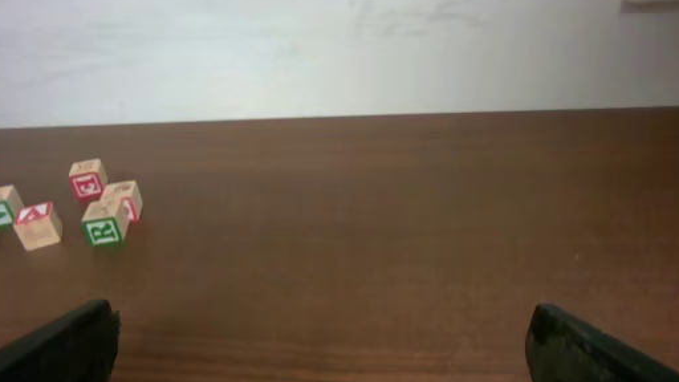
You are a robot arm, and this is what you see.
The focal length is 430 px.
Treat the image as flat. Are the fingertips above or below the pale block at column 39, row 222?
below

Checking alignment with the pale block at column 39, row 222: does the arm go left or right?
left

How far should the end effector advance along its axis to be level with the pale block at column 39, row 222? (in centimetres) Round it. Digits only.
26

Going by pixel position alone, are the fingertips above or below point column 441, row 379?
above

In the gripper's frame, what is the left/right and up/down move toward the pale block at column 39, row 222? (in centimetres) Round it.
26 left, 14 down

